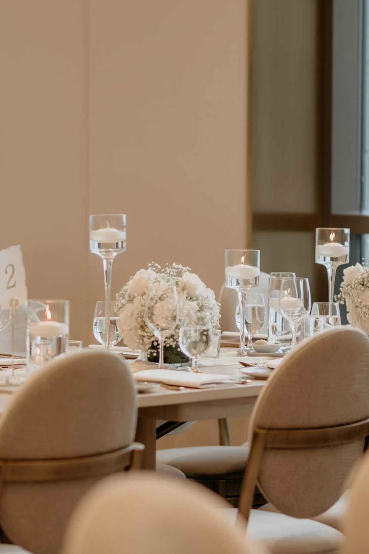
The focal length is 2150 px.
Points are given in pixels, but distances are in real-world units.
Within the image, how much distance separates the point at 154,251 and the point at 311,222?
129 cm

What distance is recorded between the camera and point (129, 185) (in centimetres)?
997

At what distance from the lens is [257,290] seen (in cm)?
802

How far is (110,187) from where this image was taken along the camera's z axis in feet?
32.4

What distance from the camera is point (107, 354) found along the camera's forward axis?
4291 millimetres

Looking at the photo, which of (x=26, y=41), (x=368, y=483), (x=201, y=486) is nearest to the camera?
(x=368, y=483)

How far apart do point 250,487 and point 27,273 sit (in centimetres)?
477

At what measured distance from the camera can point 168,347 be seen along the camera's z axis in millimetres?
6040

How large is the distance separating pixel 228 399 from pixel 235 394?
94mm

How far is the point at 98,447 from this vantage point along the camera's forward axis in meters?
4.38

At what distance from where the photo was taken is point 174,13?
399 inches

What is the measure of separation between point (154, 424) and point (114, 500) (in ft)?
10.0

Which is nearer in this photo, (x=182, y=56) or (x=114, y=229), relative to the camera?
(x=114, y=229)

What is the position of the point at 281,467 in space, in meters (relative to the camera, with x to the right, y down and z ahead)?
(0.22, 0.43, 4.83)

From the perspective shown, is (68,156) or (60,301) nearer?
(60,301)

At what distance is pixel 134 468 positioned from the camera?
4.56 meters

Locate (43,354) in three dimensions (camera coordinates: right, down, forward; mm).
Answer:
(-345, 189, 5265)

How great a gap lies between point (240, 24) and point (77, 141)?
1.17 m

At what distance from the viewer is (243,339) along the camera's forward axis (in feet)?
21.4

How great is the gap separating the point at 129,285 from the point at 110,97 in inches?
154

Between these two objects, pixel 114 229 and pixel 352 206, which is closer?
pixel 114 229

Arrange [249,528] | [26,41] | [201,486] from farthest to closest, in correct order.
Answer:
[26,41] > [201,486] > [249,528]

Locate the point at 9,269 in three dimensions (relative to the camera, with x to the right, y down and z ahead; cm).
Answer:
(-43, -2, 523)
